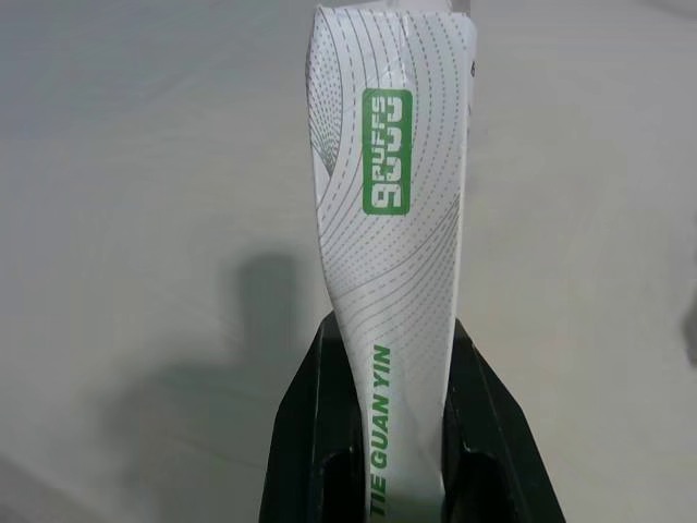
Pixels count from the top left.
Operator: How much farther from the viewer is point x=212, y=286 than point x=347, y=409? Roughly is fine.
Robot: 19 centimeters
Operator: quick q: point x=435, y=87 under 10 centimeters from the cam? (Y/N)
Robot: Y
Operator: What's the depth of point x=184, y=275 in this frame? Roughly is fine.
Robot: 26 centimeters
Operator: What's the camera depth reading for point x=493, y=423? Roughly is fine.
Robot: 6 centimeters
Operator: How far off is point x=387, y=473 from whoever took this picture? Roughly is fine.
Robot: 7 centimeters
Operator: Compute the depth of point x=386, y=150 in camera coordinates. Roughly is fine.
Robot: 6 centimeters
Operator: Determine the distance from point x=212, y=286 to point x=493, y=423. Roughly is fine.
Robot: 21 centimeters
